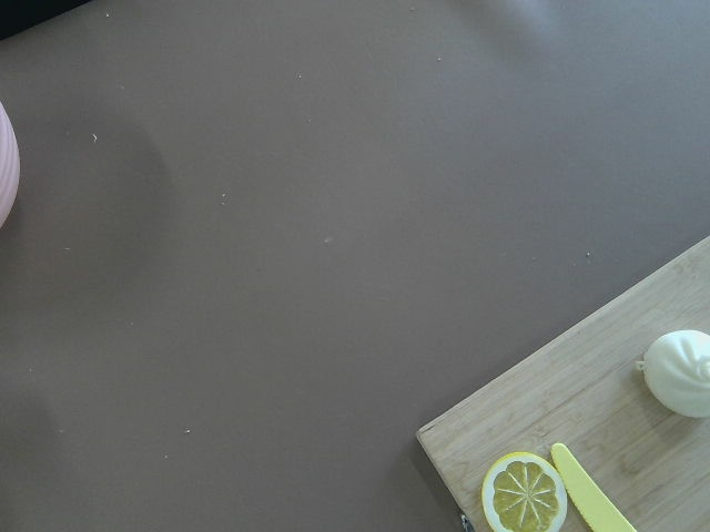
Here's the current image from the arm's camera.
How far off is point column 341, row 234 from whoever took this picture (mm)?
Around 416 mm.
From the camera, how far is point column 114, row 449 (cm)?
Depth: 37.1 cm.
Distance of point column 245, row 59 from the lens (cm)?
Depth: 45.7 cm.
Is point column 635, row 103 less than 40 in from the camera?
yes
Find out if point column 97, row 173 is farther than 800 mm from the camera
no
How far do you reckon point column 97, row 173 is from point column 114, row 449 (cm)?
Just about 22.0 cm.
